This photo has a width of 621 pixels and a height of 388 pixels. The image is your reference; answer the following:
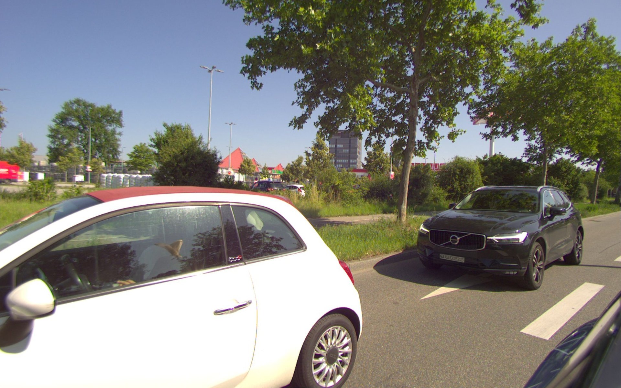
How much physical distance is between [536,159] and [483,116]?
1600cm

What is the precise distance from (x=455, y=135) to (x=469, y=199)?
6.15m

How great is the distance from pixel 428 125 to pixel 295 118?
20.8 ft

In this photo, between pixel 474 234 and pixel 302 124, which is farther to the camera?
pixel 302 124

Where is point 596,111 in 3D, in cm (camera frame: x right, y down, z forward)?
(1639, -430, 1815)

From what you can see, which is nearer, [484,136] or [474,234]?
[474,234]

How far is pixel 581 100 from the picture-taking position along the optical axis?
19033mm

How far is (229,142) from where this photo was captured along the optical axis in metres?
61.3

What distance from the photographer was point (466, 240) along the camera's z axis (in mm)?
5325

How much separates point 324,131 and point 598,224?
14108mm

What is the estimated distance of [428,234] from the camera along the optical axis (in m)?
5.59

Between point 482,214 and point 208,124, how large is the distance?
1215 inches

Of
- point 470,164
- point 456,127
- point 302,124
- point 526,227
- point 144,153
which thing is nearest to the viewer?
point 526,227

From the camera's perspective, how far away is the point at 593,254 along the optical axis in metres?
7.73

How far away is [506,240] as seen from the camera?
4953 millimetres

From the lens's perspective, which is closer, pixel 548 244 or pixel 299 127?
pixel 548 244

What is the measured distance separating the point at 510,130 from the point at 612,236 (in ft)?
39.5

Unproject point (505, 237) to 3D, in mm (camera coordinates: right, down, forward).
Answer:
(3004, 689, 4851)

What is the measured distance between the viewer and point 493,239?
4.87 m

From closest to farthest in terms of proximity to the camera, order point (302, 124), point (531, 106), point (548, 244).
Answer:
point (548, 244) → point (302, 124) → point (531, 106)

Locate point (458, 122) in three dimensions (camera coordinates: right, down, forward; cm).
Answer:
(600, -257, 1269)

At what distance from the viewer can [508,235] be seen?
4.90m

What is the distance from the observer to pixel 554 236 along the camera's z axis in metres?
5.57
